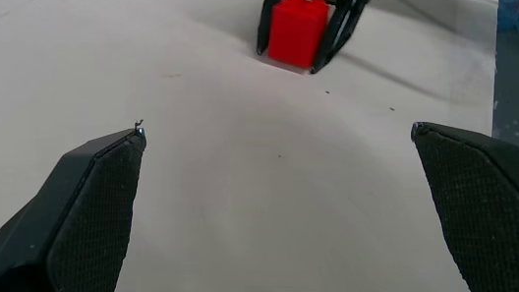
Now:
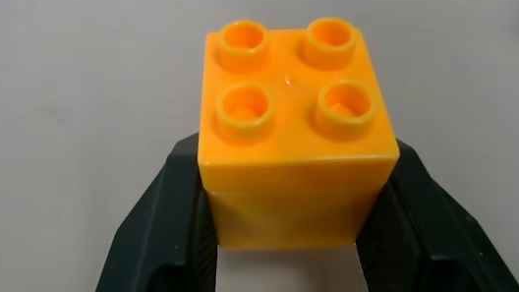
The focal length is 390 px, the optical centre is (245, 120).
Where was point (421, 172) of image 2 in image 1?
on the gripper
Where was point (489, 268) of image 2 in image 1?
on the gripper
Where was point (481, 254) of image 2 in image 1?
on the gripper
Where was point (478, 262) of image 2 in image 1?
on the gripper
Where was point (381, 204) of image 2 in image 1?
on the gripper
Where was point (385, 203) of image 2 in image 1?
on the gripper
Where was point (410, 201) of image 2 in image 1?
on the gripper
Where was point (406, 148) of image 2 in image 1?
on the gripper
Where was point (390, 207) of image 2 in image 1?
on the gripper
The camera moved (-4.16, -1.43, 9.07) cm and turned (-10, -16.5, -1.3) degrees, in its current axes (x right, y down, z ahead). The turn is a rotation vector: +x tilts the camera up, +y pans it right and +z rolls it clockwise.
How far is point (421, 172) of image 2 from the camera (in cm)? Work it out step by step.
In image 1: it moves with the camera, so can't triangulate
Depth ≈ 6.9 cm
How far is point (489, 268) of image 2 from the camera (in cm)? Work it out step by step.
In image 1: it moves with the camera, so can't triangulate
Depth ≈ 5.8 cm
